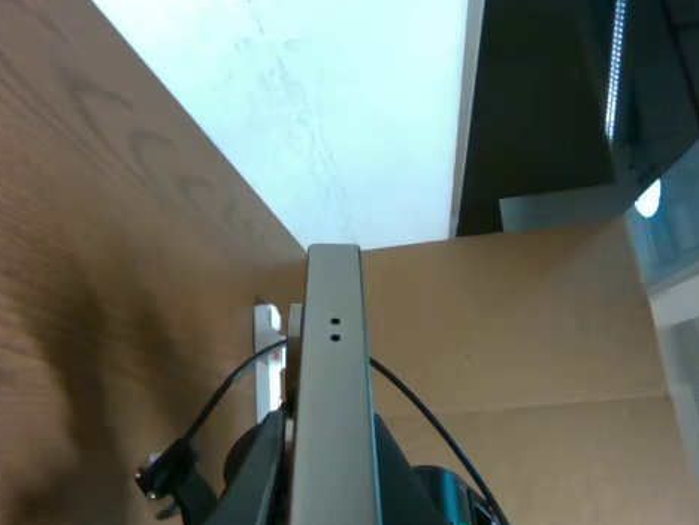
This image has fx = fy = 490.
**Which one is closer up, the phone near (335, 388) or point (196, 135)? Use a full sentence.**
In the comparison between the phone near (335, 388) and point (196, 135), the closer to the camera is the phone near (335, 388).

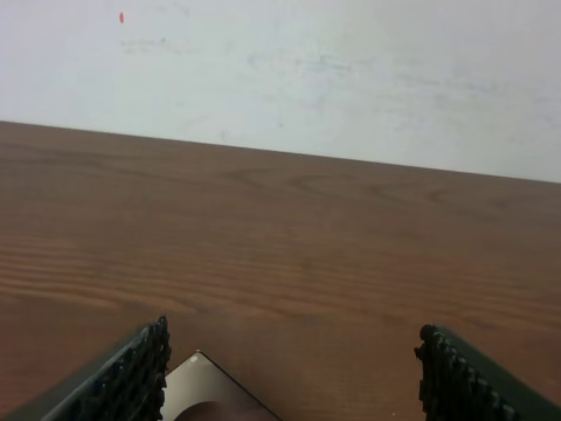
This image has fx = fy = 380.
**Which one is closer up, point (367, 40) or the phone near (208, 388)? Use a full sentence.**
In the comparison between point (367, 40) and the phone near (208, 388), the closer to the camera is the phone near (208, 388).

